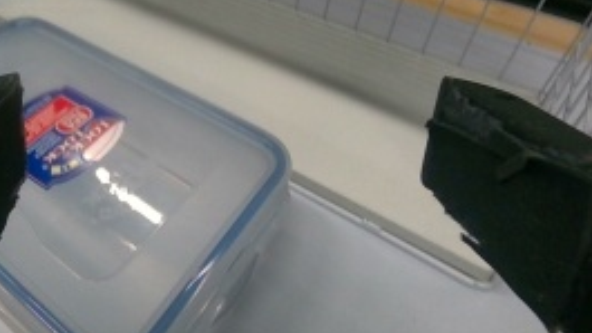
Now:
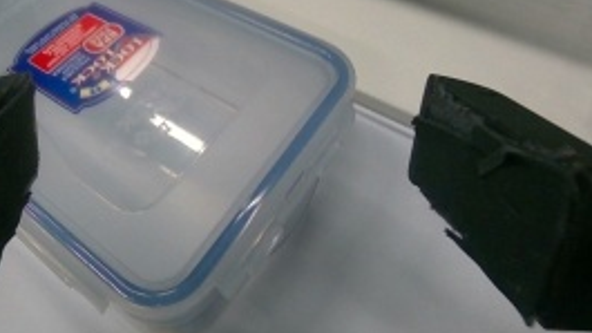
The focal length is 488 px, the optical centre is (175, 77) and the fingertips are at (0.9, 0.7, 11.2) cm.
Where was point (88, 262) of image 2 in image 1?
[52, 327]
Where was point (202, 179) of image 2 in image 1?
[158, 252]
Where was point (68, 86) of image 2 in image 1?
[40, 162]
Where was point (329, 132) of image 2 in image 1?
[267, 213]
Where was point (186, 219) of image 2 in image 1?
[142, 288]
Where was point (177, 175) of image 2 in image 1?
[136, 247]
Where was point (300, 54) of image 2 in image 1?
[245, 142]
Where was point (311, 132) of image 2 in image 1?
[253, 212]
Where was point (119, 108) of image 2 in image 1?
[86, 185]
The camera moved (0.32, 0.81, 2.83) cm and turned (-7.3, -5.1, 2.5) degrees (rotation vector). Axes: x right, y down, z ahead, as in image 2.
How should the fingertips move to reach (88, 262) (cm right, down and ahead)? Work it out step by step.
Match in image 1: (52, 327)
Lens distortion: small
Without the rotation = (52, 327) rotated by (7.3, 5.1, -2.5) degrees = (112, 253)
Parallax in x = 112 − 88 = 24 px
Pixels from centre = 112 − 175 = -63 px
Depth = (focal length × move right − pixels from centre × move ahead) / parallax = (488 × 0.32 − (-63) × 2.83) / 24 = (156.16 − (-178.29)) / 24 = 334.45 / 24 = 13.9 cm
Right of the camera = (x − centre x) × depth / focal length = (88 − 175) × 13.9 / 488 = -2.5 cm
Down from the camera = (y − centre y) × depth / focal length = (262 − 77) × 13.9 / 488 = 5.3 cm
From the fingertips = (right, down, depth) − fingertips = (-2.5, 5.3, 13.9) − (0.9, 0.7, 11.2) = (-3.4, 4.6, 2.7) cm
Between the fingers? no
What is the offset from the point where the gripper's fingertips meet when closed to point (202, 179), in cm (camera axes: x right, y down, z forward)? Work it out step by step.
Match in image 1: (158, 252)
Lens distortion: small
Without the rotation = (158, 252) rotated by (7.3, 5.1, -2.5) degrees = (207, 184)
Parallax in x = 207 − 202 = 5 px, too small to triangulate
Depth by eye ≈ 15.3 cm
Right of the camera = (x − centre x) × depth / focal length = (202 − 175) × 15.3 / 488 = 0.8 cm
Down from the camera = (y − centre y) × depth / focal length = (179 − 77) × 15.3 / 488 = 3.2 cm
From the fingertips = (right, down, depth) − fingertips = (0.8, 3.2, 15.3) − (0.9, 0.7, 11.2) = (-0.1, 2.5, 4.1) cm
Between the fingers? no
